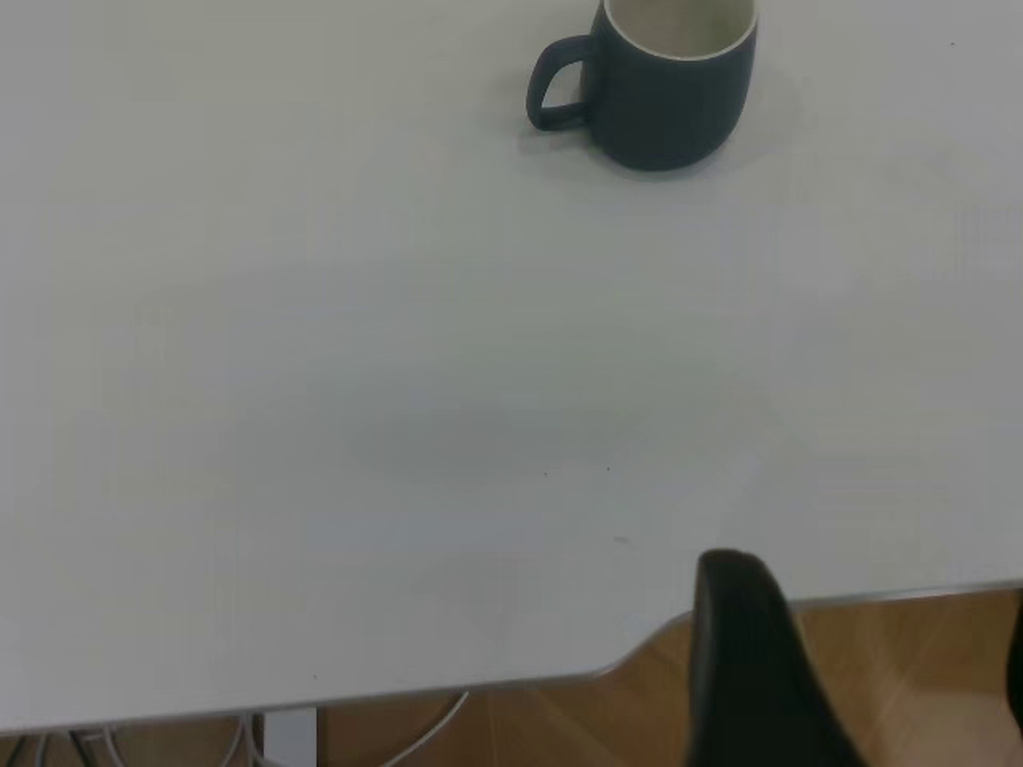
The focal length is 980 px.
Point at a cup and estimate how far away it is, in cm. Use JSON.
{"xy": [672, 80], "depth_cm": 49.8}
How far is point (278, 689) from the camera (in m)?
0.449
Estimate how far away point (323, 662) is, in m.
0.455
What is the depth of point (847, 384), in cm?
52.2
